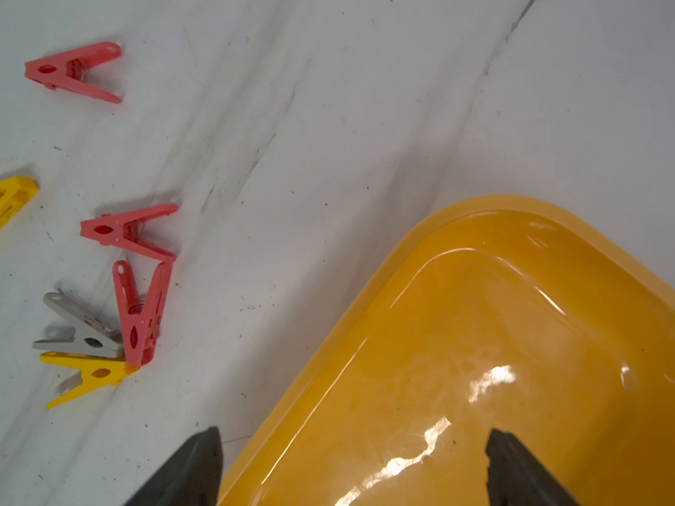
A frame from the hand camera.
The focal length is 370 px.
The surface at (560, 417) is 0.0 cm above the tabletop.
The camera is 20.8 cm above the tabletop.
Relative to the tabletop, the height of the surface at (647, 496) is 2.2 cm.
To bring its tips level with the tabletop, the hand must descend 11.3 cm.
